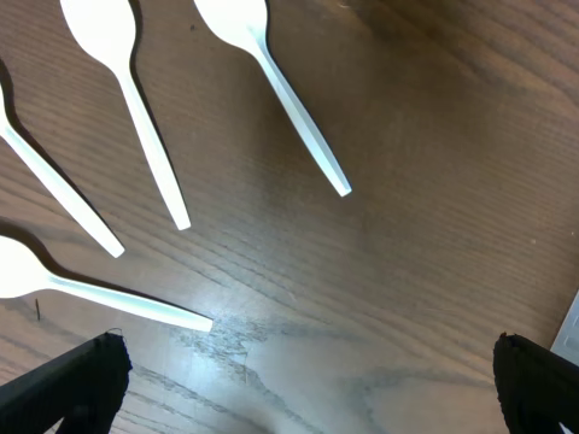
Query: I'd like the distance from the camera to pixel (x=565, y=392).
Result: about 6.6cm
Query: As seen in the photo, which lies farther from the camera: pixel (x=499, y=363) or pixel (x=17, y=265)?
Result: pixel (x=17, y=265)
Query: Range to pixel (x=345, y=199)?
Result: about 24.7cm
